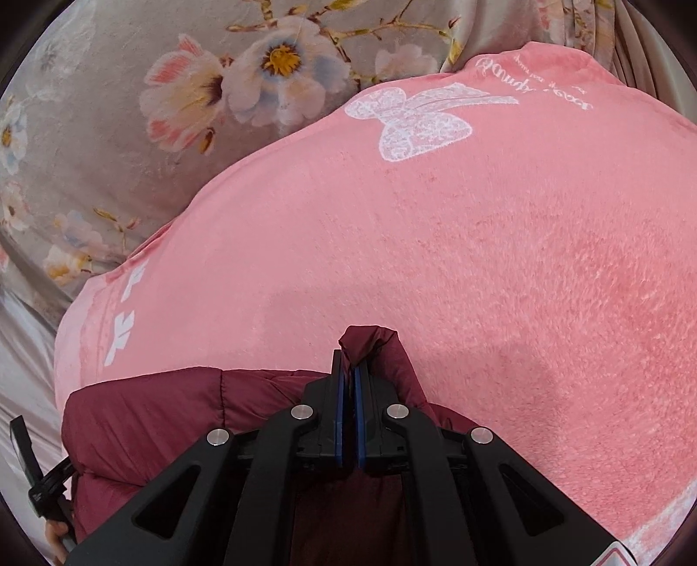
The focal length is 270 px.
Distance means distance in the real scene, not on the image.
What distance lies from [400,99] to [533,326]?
0.41m

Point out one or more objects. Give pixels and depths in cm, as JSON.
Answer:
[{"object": "pink blanket", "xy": [479, 261], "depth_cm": 13.9}]

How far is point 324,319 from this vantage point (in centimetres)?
16.5

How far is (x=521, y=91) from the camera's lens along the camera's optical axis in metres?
0.25

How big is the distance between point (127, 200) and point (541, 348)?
657 mm

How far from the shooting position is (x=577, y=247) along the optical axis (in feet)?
0.36

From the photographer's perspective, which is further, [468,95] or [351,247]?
[468,95]

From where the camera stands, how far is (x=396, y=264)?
16.6cm

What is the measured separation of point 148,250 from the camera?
1.597 feet

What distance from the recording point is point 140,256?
0.49 metres

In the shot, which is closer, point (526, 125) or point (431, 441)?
point (431, 441)

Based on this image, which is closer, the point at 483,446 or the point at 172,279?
the point at 483,446

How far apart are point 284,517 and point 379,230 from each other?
18.2 cm

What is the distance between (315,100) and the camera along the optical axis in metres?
0.40

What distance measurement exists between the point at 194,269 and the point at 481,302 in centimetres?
34.6

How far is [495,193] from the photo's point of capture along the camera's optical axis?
0.16 metres

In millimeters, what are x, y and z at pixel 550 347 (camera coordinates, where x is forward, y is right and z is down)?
(94, 89, 24)

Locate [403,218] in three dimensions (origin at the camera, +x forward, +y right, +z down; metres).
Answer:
(0.191, 0.039, -0.054)
